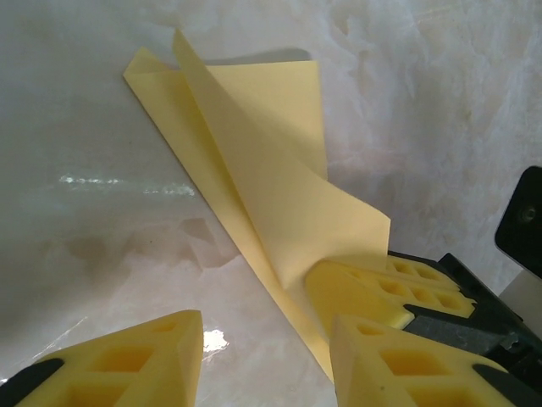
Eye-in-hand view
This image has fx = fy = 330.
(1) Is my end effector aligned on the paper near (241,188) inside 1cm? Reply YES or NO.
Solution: NO
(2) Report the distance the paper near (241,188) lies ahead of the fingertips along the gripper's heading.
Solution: approx. 4.2cm
